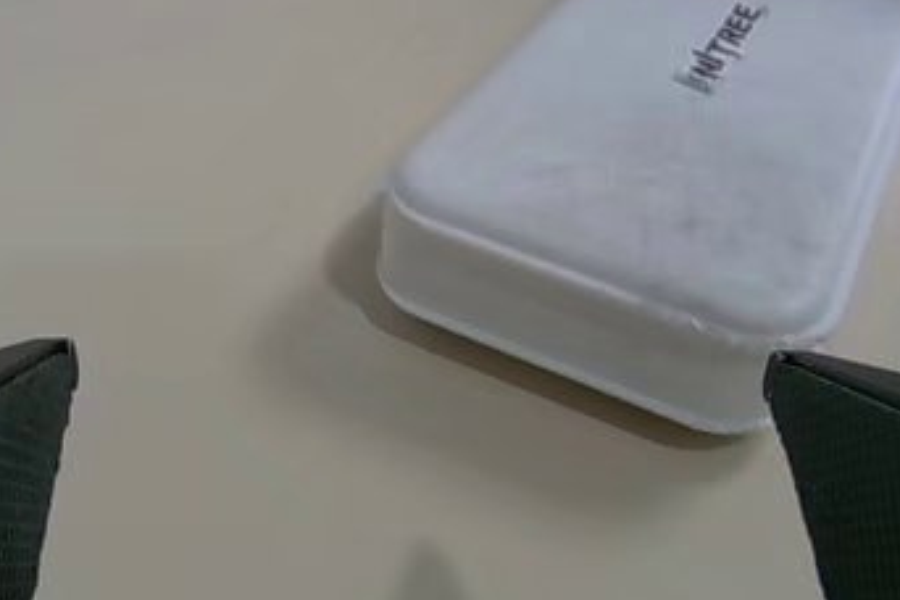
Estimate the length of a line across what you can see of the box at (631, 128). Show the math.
Real span ≈ 7.6 cm
Edges: (492, 72), (873, 226)
Span in the image = √((873 − 492)² + (226 − 72)²) = 411 px
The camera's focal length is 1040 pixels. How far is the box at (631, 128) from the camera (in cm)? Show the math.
Depth = focal length × real span / span in the image = 1040 × 7.6 / 411 = 19.2 cm
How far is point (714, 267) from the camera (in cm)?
16.7
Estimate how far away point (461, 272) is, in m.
0.18
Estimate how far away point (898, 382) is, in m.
0.09
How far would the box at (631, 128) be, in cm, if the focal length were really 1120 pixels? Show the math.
Depth = focal length × real span / span in the image = 1120 × 7.6 / 411 = 20.7 cm
